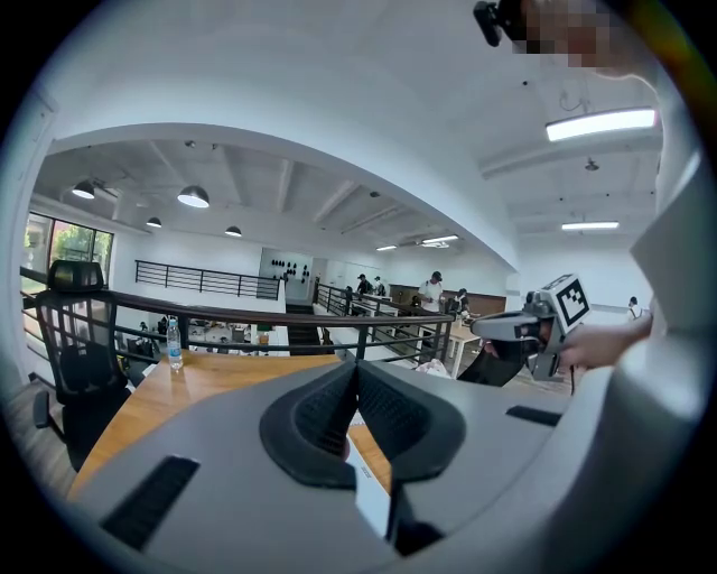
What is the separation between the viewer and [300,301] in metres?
7.177

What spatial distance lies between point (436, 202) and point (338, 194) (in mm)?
3302

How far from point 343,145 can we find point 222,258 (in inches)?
246.06

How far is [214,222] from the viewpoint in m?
4.658

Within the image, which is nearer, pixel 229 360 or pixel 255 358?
pixel 229 360

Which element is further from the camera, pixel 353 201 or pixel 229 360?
pixel 353 201

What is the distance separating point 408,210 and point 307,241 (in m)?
4.024

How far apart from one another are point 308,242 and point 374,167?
5764 mm

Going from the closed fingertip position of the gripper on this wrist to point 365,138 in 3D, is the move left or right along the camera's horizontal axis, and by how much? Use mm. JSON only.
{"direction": "right", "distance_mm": 80}

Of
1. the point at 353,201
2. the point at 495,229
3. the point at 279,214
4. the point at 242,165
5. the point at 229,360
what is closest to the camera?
the point at 229,360

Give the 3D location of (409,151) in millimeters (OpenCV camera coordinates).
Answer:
(545, -1297, 1407)

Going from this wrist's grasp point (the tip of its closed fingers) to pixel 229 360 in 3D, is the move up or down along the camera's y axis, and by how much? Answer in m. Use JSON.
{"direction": "down", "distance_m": 0.368}

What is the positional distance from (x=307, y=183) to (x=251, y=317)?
4259 millimetres

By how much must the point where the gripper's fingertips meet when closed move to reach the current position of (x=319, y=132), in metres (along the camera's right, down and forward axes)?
(-0.266, -1.132, 0.869)

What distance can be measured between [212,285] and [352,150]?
21.492 ft

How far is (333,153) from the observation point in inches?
41.10

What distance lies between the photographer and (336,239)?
712.1 cm

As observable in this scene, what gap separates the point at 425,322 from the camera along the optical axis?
1.644 m

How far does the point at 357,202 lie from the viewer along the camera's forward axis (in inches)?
184.60

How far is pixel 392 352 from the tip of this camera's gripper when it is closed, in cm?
307.0

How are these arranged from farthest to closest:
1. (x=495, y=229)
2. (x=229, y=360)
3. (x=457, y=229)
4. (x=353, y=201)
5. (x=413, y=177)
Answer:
(x=353, y=201)
(x=495, y=229)
(x=457, y=229)
(x=413, y=177)
(x=229, y=360)

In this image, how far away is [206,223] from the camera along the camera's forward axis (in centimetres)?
451.7

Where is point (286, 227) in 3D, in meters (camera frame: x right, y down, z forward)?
(-2.666, -2.073, 6.072)

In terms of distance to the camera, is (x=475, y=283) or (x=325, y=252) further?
(x=325, y=252)

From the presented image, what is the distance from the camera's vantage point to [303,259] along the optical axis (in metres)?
7.036

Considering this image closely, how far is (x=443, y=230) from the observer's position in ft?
16.713

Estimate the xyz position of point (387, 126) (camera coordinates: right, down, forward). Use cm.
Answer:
(30.3, -147.5, 125.4)
